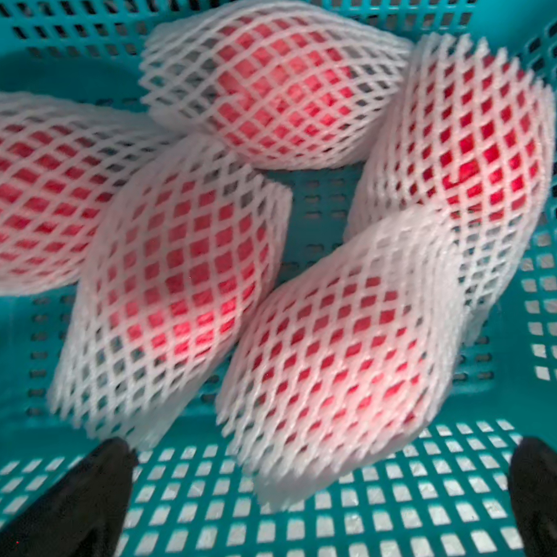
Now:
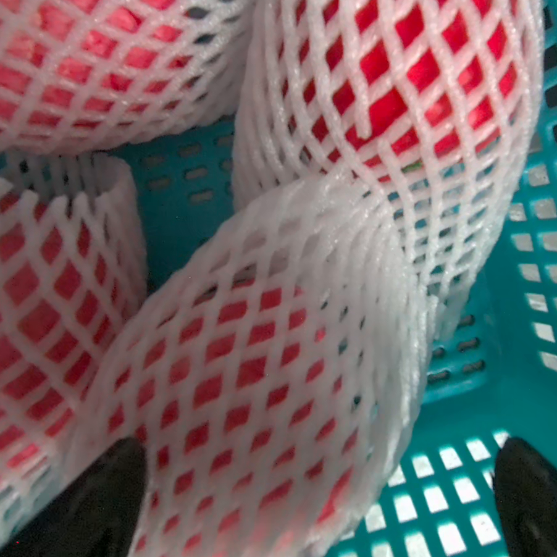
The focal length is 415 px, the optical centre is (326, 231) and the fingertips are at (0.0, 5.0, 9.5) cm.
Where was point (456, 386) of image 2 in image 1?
[471, 387]
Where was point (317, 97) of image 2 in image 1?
[430, 156]
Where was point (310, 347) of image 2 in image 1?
[401, 315]
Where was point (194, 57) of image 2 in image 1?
[351, 125]
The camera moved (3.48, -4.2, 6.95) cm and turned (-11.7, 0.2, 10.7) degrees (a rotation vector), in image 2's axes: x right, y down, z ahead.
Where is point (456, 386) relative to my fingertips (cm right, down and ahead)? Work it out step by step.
Match in image 1: (471, 387)
Lens distortion: small
Without the rotation = (471, 387) rotated by (11.7, -0.2, -10.7) degrees = (480, 269)
Parallax in y = 269 - 386 = -117 px
Pixels from centre = 269 - 231 = 38 px
Depth = (focal length · move down - pixels from centre · move ahead) / parallax = (415 · (-4.2) - 38 · 6.95) / (-117) = (-1743 - 264.1) / (-117) = -2007.1 / (-117) = 17.2 cm
Right of the camera ≈ 5.3 cm
Down from the camera ≈ 6.0 cm
Offset = (right, down, depth) - fingertips = (5.3, 6.0, 17.2) - (0.0, 5.0, 9.5) = (5.3, 1.0, 7.7) cm
Between the fingers? no
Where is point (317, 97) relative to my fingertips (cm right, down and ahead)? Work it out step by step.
Match in image 1: (430, 156)
Lens distortion: small
Without the rotation = (430, 156) rotated by (11.7, -0.2, -10.7) degrees = (410, 45)
Parallax in x = 410 - 317 = 93 px
Pixels from centre = 410 - 326 = 84 px
Depth = (focal length · move right - pixels from centre · move ahead) / parallax = (415 · 3.48 - 84 · 6.95) / 93 = (1444.2 - 583.8) / 93 = 860.4 / 93 = 9.3 cm
Right of the camera ≈ -0.2 cm
Down from the camera ≈ -2.8 cm
Offset = (right, down, depth) - fingertips = (-0.2, -2.8, 9.3) - (0.0, 5.0, 9.5) = (-0.2, -7.8, -0.2) cm
Between the fingers? no
